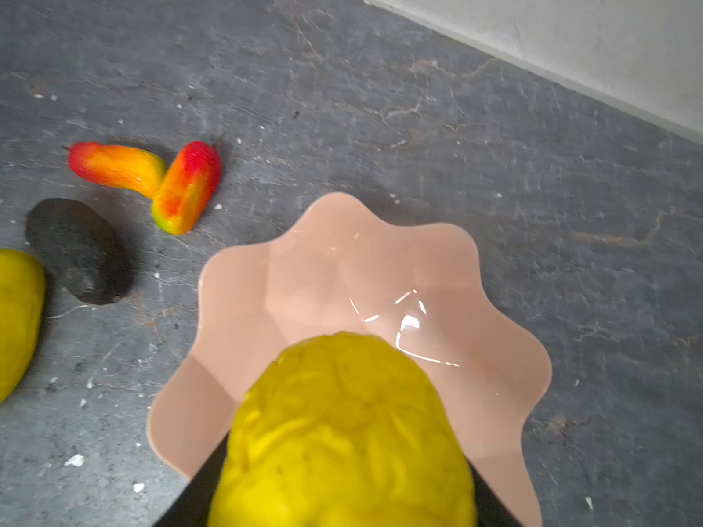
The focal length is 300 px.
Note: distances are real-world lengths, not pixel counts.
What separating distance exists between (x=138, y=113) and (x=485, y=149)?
1.167 ft

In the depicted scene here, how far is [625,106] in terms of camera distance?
348 mm

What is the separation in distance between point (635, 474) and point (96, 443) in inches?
17.16

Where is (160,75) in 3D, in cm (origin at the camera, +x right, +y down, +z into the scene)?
(-19.8, -18.3, 29.9)

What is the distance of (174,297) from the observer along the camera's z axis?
253 millimetres

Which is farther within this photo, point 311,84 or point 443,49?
point 443,49

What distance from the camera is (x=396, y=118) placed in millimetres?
315

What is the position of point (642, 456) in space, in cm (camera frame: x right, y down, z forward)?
(24.5, 15.2, 26.0)

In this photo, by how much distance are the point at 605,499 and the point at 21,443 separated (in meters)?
0.463

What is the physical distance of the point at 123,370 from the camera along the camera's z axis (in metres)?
0.237

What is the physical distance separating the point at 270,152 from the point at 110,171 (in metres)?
0.136

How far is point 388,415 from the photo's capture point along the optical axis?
6.5cm

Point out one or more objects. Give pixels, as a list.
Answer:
- round yellow fruit (345, 434)

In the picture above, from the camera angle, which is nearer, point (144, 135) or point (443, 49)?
point (144, 135)

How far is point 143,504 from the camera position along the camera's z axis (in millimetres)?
218

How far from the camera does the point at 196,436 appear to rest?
0.616ft

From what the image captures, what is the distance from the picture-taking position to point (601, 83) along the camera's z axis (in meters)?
0.340
